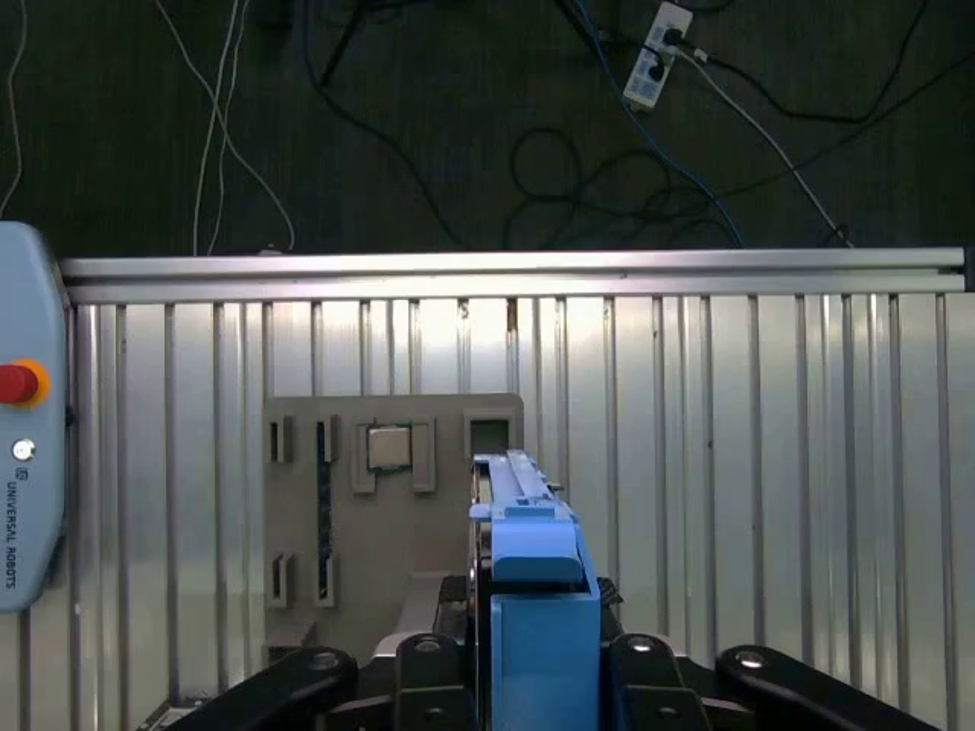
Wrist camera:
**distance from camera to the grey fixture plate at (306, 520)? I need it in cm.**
48.1 cm

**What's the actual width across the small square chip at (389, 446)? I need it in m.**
0.033 m

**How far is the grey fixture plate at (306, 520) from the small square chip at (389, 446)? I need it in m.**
0.090 m

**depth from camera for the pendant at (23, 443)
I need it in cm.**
45.2 cm

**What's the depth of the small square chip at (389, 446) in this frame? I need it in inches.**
18.7 in

